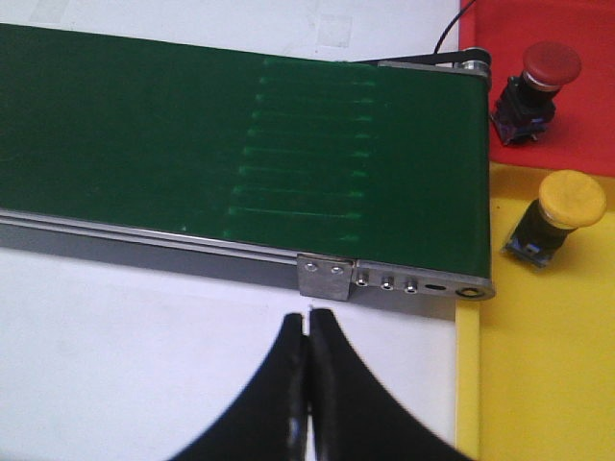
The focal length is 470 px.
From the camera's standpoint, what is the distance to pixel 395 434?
6.5 centimetres

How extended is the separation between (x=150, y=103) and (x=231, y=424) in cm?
29.2

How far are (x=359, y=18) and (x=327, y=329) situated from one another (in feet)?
1.39

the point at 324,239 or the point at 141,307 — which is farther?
the point at 141,307

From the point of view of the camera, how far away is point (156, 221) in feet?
0.93

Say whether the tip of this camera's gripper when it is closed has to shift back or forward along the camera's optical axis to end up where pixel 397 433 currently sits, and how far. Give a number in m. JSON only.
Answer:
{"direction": "back", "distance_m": 0.051}

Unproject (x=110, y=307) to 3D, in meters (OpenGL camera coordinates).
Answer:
(-0.136, -0.062, -0.334)

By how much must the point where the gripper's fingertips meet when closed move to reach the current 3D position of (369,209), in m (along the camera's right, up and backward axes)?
(0.036, 0.038, -0.169)

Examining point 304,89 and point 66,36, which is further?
point 66,36

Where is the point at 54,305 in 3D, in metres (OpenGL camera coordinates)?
(-0.176, -0.061, -0.336)

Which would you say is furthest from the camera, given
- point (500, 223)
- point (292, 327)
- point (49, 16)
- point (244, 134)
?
point (49, 16)

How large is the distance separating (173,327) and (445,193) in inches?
7.93

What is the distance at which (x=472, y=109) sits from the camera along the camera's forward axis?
318 millimetres

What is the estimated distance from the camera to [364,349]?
318mm

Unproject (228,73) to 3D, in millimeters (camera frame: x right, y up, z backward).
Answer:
(-54, 103, -334)

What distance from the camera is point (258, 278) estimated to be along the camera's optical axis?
0.34 meters

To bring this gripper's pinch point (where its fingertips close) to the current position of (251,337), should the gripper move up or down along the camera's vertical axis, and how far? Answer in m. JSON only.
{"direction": "down", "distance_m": 0.049}

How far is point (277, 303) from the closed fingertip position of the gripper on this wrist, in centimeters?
21.9

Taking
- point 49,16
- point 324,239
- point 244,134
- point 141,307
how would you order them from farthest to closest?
point 49,16 → point 141,307 → point 244,134 → point 324,239

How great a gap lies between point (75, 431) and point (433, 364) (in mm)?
232

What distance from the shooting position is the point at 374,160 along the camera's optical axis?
0.30 meters

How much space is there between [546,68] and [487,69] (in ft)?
0.12

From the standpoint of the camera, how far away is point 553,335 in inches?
12.56

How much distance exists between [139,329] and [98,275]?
2.14 inches

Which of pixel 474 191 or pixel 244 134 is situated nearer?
pixel 474 191

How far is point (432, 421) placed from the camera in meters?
0.30

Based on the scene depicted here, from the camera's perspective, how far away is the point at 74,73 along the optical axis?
0.34 meters
